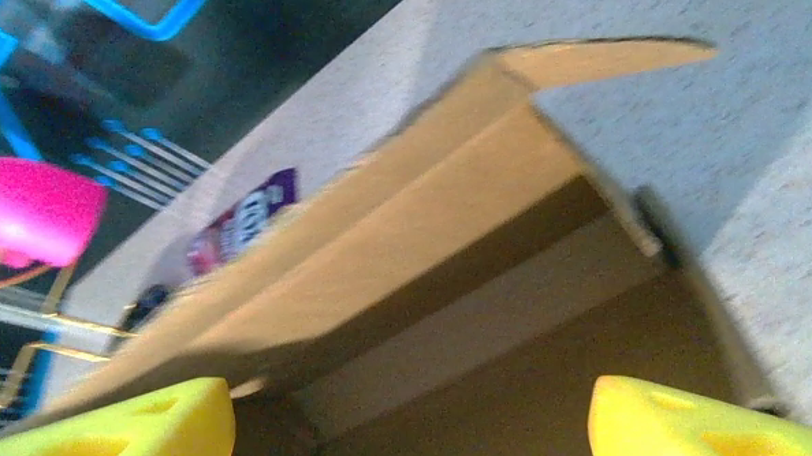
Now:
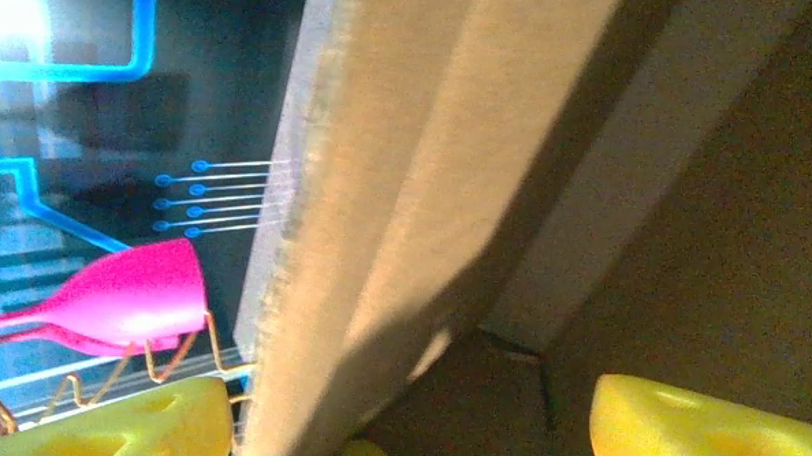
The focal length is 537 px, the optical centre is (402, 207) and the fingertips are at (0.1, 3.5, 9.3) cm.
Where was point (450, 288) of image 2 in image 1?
[286, 347]
